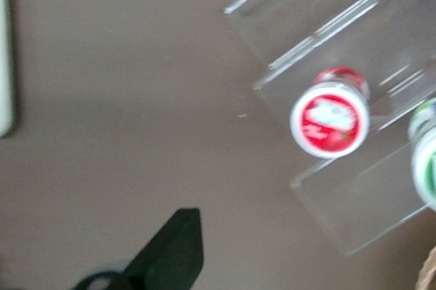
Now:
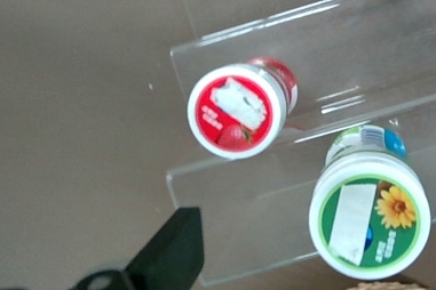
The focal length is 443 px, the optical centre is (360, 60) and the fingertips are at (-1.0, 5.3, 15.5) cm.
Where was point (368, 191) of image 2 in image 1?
out of view
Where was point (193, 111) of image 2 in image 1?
[299, 131]
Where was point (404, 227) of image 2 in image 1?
out of view
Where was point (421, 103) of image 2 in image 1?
out of view
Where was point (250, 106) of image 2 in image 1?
[339, 114]
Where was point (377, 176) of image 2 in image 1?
out of view
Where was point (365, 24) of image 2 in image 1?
[402, 13]
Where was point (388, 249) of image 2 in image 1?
out of view
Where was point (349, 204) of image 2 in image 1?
out of view
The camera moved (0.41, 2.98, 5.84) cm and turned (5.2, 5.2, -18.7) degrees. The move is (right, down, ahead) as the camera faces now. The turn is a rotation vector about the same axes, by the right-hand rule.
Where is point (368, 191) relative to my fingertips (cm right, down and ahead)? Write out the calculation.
Match in image 1: out of view, so can't triangulate
Depth by eye: about 19.3 cm
Right of the camera = (x - centre x) * depth / focal length = (368 - 360) * 19.3 / 443 = 0.3 cm
Down from the camera = (y - centre y) * depth / focal length = (191 - 60) * 19.3 / 443 = 5.7 cm
Offset = (right, down, depth) - fingertips = (0.3, 5.7, 19.3) - (-1.0, 5.3, 15.5) = (1.3, 0.4, 3.8) cm
If I closed now, would that point be between the fingertips? no
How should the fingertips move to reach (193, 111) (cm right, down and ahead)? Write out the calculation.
Match in image 1: (299, 131)
Lens distortion: small
Without the rotation = (299, 131) rotated by (-5.2, -5.2, 18.7) degrees = (230, 143)
Parallax in x = 230 - 193 = 37 px
Pixels from centre = 230 - 360 = -130 px
Depth = (focal length * move right - pixels from centre * move ahead) / parallax = (443 * 0.41 - (-130) * 5.84) / 37 = (181.63 - (-759.2)) / 37 = 940.83 / 37 = 25.4 cm
Right of the camera = (x - centre x) * depth / focal length = (193 - 360) * 25.4 / 443 = -9.6 cm
Down from the camera = (y - centre y) * depth / focal length = (111 - 60) * 25.4 / 443 = 2.9 cm
Offset = (right, down, depth) - fingertips = (-9.6, 2.9, 25.4) - (-1.0, 5.3, 15.5) = (-8.6, -2.4, 9.9) cm
If I closed now, would that point be between the fingertips? no
